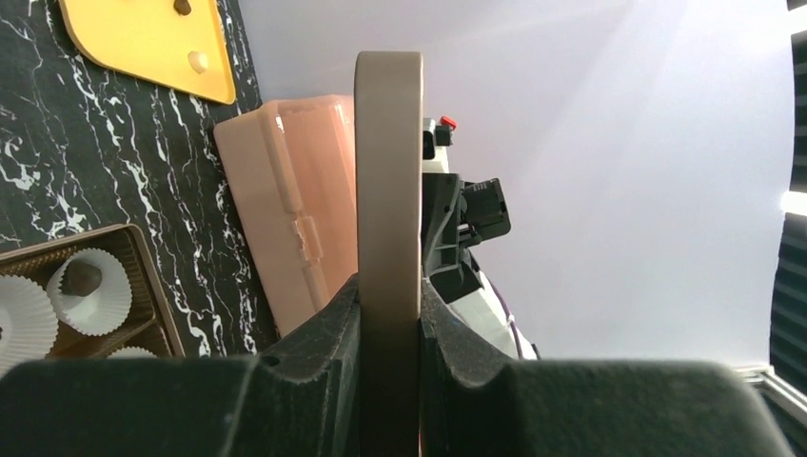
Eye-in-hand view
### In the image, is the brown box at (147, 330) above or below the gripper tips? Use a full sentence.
In the image, the brown box at (147, 330) is below the gripper tips.

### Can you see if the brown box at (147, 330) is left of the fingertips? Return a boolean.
True

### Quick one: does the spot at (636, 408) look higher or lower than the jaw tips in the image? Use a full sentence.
In the image, the spot at (636, 408) appears lower than the jaw tips.

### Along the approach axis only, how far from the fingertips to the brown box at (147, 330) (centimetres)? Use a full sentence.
The fingertips would come level with the brown box at (147, 330) after a forward move of 10 centimetres.

